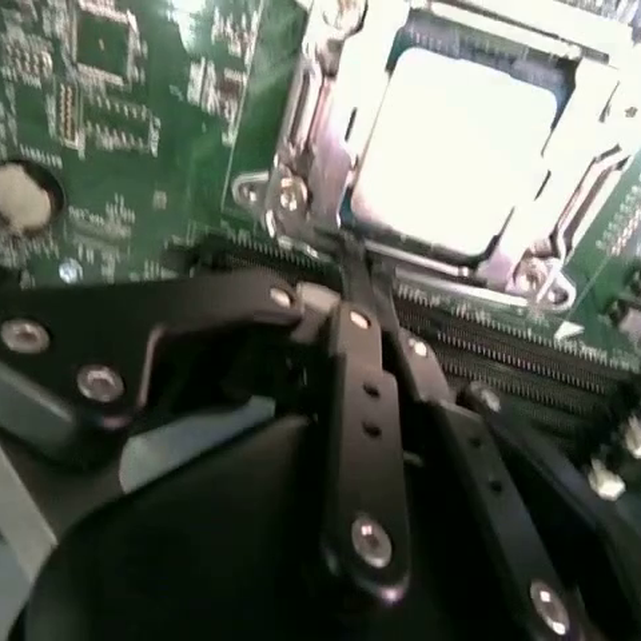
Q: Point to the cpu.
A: (x=458, y=148)
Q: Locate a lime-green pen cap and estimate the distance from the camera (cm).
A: can't see any lime-green pen cap
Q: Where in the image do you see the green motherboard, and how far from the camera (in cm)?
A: (x=131, y=120), 14.5 centimeters
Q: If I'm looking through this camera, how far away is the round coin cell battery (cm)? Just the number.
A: 15.6
